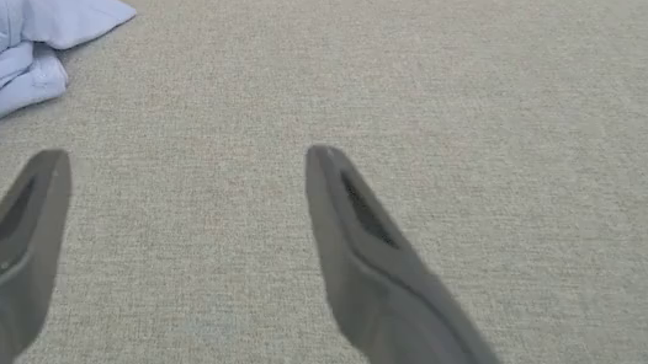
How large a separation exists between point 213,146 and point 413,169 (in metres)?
0.10

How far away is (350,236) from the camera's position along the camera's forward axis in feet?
0.29

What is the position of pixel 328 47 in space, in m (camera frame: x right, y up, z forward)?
(0.003, 0.084, 0.378)

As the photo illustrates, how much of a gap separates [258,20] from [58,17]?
134 millimetres

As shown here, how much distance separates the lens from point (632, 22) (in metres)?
0.43

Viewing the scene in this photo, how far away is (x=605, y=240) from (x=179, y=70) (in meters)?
0.23

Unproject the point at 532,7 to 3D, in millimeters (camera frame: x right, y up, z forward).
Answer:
(138, 120, 442)

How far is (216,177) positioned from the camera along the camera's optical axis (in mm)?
286

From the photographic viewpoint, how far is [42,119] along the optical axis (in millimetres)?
305

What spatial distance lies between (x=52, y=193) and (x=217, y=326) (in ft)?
0.51

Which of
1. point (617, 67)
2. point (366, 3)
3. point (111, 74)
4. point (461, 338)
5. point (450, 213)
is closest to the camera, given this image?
point (461, 338)

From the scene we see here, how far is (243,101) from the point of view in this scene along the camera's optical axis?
12.97 inches

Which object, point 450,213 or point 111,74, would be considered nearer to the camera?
point 450,213

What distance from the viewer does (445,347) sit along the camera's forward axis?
0.243 ft

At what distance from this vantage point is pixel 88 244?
252mm

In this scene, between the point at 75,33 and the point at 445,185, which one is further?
the point at 75,33

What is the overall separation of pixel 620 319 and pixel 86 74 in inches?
11.16

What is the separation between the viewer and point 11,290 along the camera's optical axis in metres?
0.07

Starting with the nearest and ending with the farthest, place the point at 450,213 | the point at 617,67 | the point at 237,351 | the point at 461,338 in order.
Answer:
the point at 461,338, the point at 237,351, the point at 450,213, the point at 617,67

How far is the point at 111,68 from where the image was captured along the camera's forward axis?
0.34 metres

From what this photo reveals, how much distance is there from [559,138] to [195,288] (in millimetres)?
198

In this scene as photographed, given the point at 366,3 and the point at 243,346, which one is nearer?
the point at 243,346

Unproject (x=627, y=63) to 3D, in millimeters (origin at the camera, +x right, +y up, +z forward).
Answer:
(170, 70, 391)
